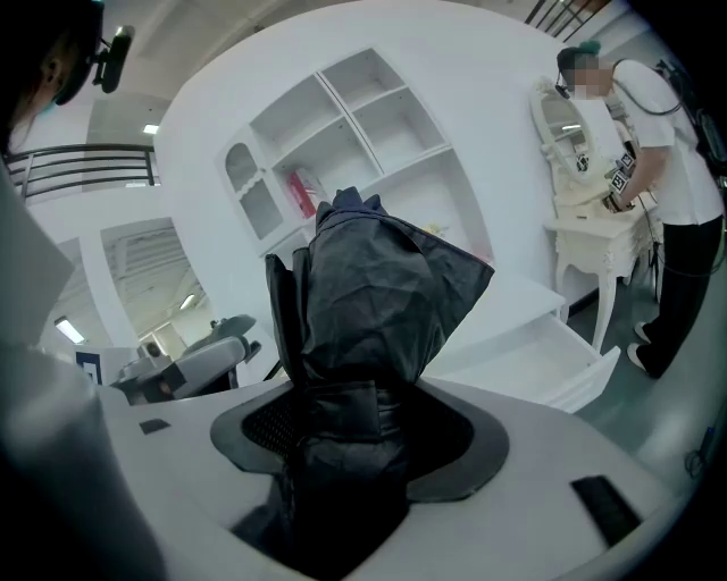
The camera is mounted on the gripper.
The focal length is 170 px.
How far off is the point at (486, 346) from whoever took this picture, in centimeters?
39.9 centimeters.
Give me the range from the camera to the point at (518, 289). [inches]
17.4 inches.
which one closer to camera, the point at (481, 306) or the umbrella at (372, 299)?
The umbrella at (372, 299).
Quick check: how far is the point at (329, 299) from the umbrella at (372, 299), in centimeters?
2.2 centimeters.
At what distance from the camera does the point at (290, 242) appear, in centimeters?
78.8 centimeters.
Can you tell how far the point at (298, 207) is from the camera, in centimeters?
74.7 centimeters.
